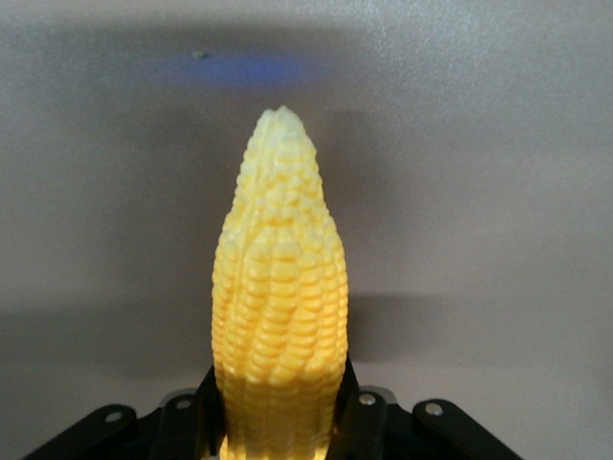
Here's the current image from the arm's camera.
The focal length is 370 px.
**Question:** How far is pixel (24, 281) from where the picture was taken? Round it. Don't use digits.
**Answer:** Fifteen centimetres.

**Question:** Say which is nearer to the lens: pixel (179, 410) or pixel (587, 264).
**Answer:** Pixel (179, 410).

**Question:** I'd like the distance from the camera to pixel (195, 222). Round it. Don't use digits.
**Answer:** Fourteen centimetres.

